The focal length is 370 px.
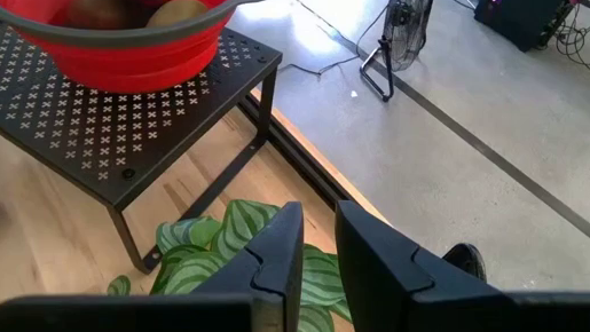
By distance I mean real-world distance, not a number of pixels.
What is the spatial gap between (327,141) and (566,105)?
1.450m

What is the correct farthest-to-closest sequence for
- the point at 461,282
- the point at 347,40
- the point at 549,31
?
the point at 549,31 > the point at 347,40 > the point at 461,282

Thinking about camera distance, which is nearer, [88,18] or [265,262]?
[265,262]

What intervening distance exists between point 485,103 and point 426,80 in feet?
1.065

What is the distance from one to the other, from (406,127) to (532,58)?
1219mm

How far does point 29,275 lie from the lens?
337 mm

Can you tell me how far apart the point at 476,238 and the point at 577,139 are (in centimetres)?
96.6

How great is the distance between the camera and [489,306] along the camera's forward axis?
4.0cm

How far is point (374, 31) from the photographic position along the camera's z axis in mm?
2262

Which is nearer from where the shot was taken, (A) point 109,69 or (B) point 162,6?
(A) point 109,69

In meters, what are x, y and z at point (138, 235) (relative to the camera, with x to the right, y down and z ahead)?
(-0.160, 0.070, 0.376)

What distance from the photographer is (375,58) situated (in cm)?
204.6

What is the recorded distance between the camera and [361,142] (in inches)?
65.78

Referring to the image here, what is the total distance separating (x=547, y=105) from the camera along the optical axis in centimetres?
203.1

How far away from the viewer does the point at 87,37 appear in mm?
218

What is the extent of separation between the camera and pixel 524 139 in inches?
72.13

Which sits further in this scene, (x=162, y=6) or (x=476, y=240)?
(x=476, y=240)

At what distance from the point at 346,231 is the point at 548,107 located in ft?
7.870

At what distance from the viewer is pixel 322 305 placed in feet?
0.734

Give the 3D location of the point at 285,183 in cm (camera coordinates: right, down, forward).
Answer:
(-1.1, 2.0, 44.0)

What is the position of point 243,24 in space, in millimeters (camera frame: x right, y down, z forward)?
(-305, -834, 2137)

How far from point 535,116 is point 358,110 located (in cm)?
98.5

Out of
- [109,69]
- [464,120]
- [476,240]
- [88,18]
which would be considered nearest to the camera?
[109,69]
